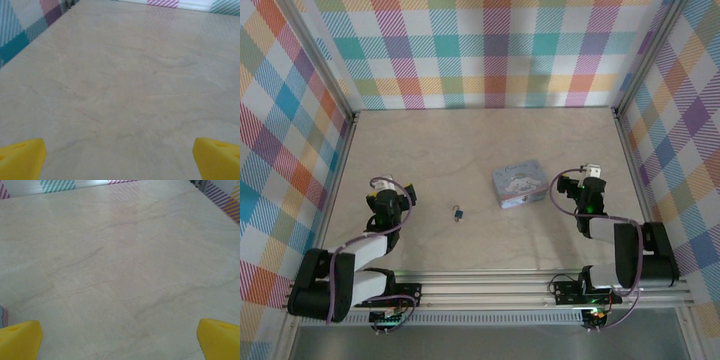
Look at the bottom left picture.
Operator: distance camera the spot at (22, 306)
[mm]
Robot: 193
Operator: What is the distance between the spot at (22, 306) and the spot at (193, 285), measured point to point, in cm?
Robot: 21.9
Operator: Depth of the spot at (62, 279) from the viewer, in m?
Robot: 0.217
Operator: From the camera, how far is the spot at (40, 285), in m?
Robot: 0.213
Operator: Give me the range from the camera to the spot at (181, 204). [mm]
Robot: 327
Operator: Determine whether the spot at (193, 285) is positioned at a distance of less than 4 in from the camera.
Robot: Nope
